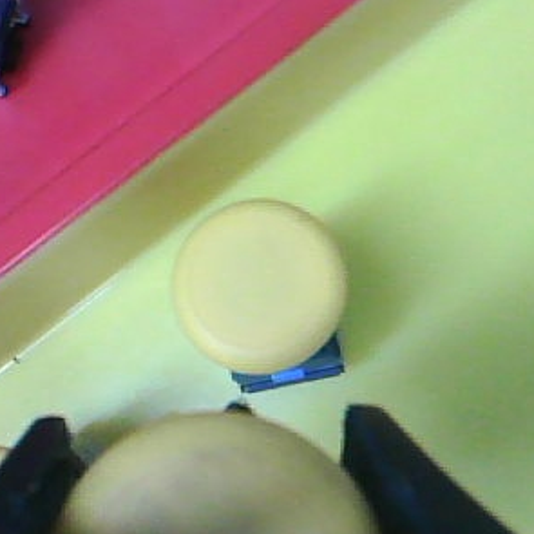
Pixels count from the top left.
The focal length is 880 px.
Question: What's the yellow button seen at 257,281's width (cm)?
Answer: about 3.7 cm

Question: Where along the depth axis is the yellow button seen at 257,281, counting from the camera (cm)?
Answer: about 19.1 cm

